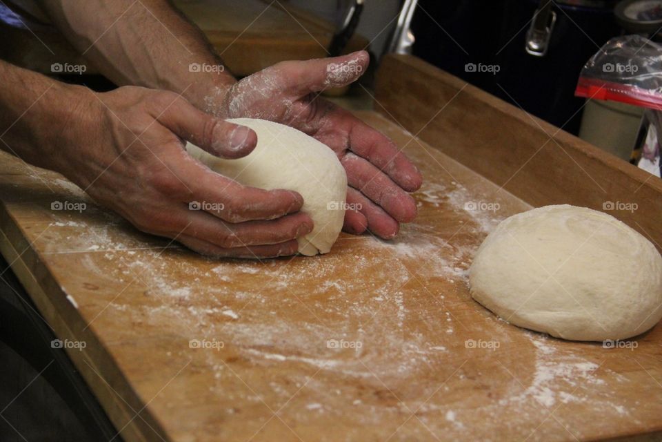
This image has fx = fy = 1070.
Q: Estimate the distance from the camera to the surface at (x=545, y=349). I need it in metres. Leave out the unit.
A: 0.763
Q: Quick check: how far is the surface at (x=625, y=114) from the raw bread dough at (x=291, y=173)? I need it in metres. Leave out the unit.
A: 0.358
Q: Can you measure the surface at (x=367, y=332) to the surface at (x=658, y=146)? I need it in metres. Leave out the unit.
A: 0.343
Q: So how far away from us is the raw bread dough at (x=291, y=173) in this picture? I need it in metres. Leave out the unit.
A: 0.825
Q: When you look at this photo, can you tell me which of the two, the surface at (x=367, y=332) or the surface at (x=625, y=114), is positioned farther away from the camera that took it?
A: surface at (x=625, y=114)
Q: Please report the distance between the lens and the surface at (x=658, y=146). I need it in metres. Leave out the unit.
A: 0.924
